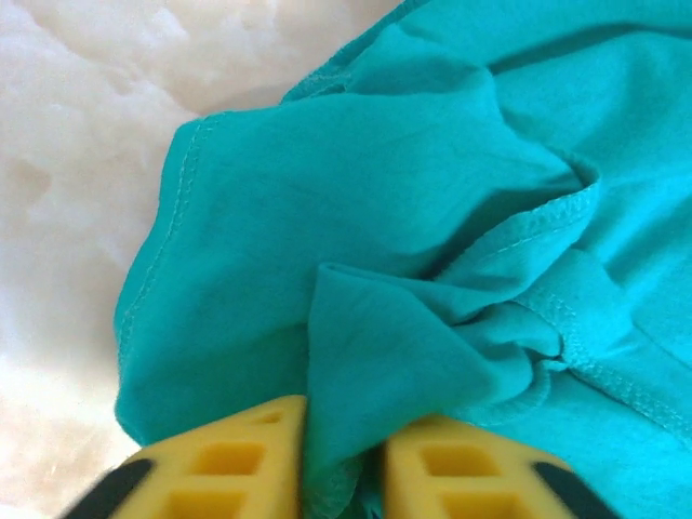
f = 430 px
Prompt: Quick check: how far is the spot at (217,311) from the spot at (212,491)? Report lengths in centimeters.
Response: Estimated: 4.9 cm.

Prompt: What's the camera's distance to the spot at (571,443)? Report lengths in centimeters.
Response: It's 11.8 cm away.

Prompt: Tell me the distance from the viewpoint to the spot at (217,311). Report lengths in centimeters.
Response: Roughly 10.2 cm from the viewpoint.

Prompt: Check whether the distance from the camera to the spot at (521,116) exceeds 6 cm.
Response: Yes

